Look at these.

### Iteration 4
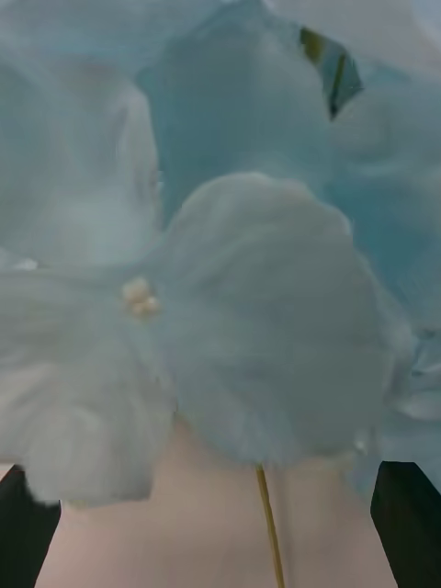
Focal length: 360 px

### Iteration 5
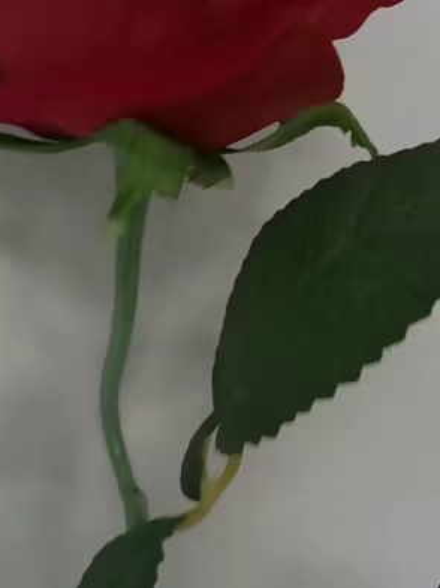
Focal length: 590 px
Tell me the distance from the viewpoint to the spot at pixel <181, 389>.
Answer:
The spot at pixel <181, 389> sits about 152 millimeters away.
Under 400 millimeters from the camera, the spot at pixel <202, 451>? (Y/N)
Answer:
Y
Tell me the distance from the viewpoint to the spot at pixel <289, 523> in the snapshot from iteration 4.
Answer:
152 millimeters from the camera.
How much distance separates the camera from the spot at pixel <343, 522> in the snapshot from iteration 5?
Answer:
About 172 millimeters.
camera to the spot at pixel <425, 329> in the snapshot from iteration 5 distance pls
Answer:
Close to 176 millimeters.
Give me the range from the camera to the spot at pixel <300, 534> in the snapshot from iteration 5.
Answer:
Approximately 168 millimeters.
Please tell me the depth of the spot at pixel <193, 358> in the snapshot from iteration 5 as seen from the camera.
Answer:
It's roughly 152 millimeters from the lens.
